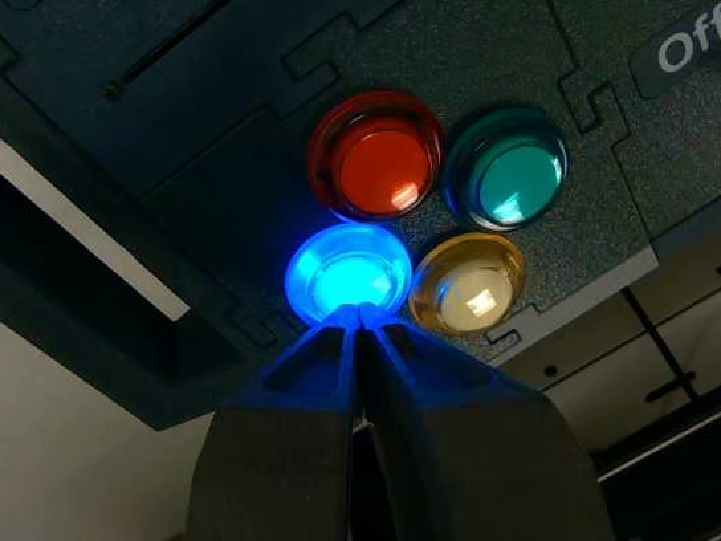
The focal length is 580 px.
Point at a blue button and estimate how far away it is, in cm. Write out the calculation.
Location: (349, 273)
Opposite edges: (285, 280), (410, 259)
Size in the image = √((410 − 285)² + (280 − 259)²) = 127 px
Physical size ≈ 3.2 cm
Depth = focal length × physical size / size in the image = 580 × 3.2 / 127 = 14.6 cm
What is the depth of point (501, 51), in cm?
12.7
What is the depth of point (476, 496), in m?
0.069
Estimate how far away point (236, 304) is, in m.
0.148
